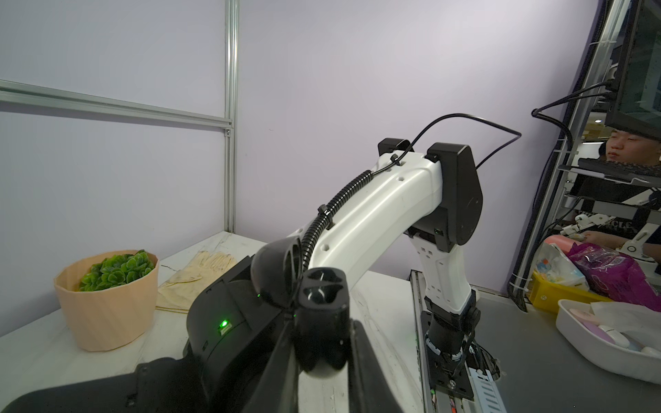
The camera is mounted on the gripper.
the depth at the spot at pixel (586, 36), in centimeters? About 55.8 cm.
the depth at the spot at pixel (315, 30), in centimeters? About 72.7 cm.
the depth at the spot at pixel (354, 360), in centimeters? About 7.5 cm.
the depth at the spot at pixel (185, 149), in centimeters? About 72.1 cm.
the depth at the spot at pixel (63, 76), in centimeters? About 43.6 cm.
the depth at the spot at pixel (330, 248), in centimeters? About 17.2 cm.
